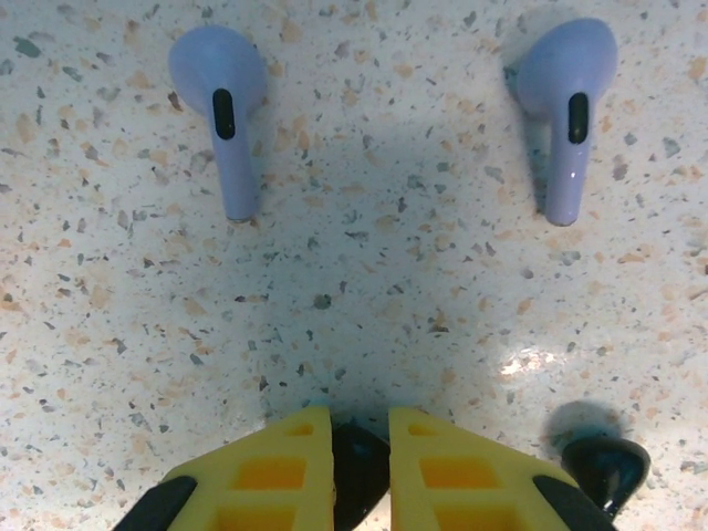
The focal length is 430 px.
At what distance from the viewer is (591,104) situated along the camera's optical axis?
0.221 ft

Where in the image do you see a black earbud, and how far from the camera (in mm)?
(360, 476), 88 mm

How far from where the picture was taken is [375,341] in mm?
91

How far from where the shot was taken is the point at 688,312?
86 millimetres

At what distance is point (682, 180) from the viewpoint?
0.08 metres

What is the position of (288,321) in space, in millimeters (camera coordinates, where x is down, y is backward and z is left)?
(11, -91, 14)

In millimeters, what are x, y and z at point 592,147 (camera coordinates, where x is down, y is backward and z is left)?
(-23, -81, -44)

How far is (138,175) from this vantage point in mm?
86

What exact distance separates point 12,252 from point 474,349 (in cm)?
9.9

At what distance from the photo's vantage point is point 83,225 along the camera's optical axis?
8.8cm

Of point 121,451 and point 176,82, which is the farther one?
point 121,451

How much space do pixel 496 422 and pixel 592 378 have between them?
0.86 inches

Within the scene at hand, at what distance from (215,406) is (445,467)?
0.05 metres

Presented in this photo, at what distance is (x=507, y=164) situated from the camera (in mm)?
82

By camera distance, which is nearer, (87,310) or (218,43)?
(218,43)

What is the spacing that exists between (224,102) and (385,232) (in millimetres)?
37

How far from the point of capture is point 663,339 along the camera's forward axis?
88mm
